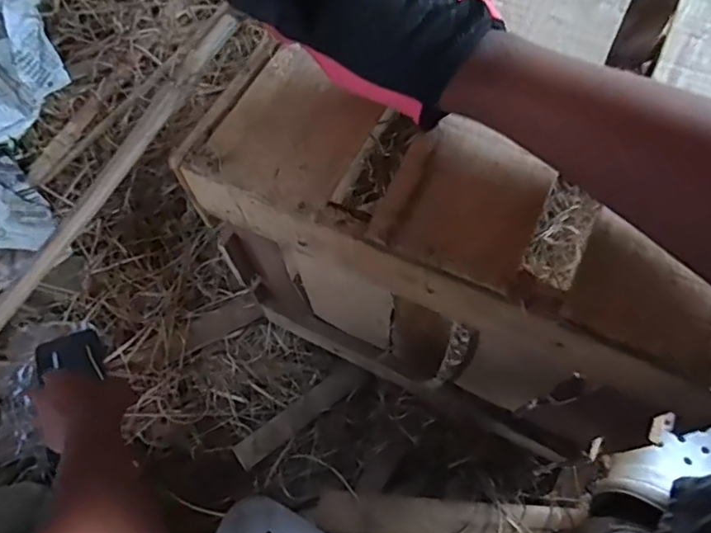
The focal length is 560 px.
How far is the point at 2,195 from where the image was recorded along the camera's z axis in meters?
0.771

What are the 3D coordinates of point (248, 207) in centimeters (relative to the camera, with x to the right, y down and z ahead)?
(-7.2, -4.0, 37.6)

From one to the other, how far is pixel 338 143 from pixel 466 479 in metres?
0.415

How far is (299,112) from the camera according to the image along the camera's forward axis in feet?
1.243

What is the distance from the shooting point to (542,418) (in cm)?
55.0

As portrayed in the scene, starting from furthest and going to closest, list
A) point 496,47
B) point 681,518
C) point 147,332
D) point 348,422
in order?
point 147,332
point 348,422
point 681,518
point 496,47

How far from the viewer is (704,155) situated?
0.257 metres

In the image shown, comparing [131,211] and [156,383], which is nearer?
[156,383]

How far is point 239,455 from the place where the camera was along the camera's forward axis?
0.680 metres

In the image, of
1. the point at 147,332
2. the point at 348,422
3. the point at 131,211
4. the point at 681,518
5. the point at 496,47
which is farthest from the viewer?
the point at 131,211

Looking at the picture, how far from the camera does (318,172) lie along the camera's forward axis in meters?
0.355

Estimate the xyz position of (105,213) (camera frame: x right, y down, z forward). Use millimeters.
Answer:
(-368, -79, 827)

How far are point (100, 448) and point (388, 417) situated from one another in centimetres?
29.5

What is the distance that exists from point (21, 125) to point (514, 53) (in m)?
0.765

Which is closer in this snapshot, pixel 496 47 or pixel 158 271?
pixel 496 47

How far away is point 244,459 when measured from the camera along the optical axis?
0.677m

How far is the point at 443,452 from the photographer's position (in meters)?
0.610

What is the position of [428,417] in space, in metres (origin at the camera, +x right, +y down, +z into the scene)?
(0.081, 0.167, 0.615)

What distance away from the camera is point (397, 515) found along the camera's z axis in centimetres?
58.0

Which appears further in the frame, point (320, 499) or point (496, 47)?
point (320, 499)

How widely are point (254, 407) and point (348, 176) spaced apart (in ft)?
1.438

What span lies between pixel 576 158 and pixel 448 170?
0.079 m

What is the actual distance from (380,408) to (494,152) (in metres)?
0.364
